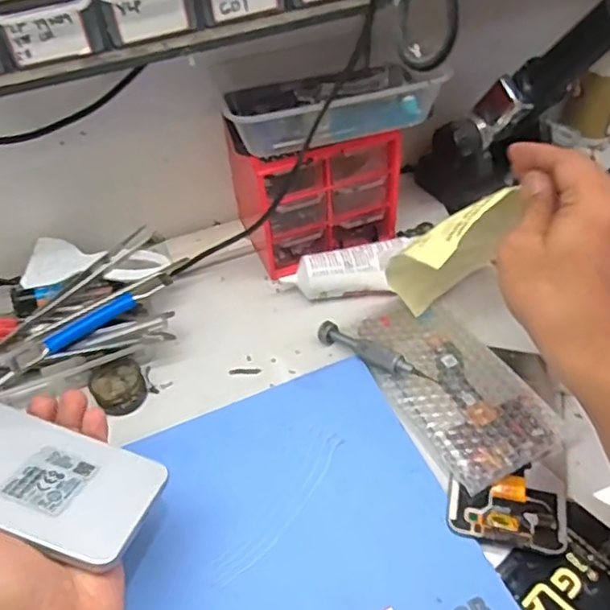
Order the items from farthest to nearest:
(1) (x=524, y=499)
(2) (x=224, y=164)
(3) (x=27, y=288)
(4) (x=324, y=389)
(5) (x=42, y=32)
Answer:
1. (2) (x=224, y=164)
2. (3) (x=27, y=288)
3. (4) (x=324, y=389)
4. (1) (x=524, y=499)
5. (5) (x=42, y=32)

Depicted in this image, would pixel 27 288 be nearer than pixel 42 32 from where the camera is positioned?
No

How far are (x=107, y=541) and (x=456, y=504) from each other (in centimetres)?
21.7

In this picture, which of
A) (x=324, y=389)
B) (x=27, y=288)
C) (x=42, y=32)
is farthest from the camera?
(x=27, y=288)

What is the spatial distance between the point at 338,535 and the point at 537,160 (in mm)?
271

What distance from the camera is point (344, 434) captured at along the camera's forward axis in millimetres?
446

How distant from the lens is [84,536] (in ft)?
1.03

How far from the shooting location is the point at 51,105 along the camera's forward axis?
485 millimetres

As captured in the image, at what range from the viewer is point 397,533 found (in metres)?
0.40

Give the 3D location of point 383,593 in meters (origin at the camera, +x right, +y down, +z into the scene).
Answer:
(0.047, 0.172, 0.373)

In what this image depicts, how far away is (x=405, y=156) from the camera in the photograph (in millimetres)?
665

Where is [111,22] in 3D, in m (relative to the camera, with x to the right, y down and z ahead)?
(-0.110, -0.160, 0.355)

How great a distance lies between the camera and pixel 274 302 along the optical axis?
55.0 centimetres

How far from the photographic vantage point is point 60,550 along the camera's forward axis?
11.85 inches

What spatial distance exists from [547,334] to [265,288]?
268 mm

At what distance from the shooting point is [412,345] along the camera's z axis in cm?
49.5

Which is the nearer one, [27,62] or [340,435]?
[27,62]

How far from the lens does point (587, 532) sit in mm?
398

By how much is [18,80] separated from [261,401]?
0.863 feet

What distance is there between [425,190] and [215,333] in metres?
0.27

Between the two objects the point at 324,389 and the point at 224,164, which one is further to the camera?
the point at 224,164

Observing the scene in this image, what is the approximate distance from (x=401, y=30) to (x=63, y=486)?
278mm

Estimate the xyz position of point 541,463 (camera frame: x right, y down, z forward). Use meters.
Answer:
(0.160, 0.107, 0.423)
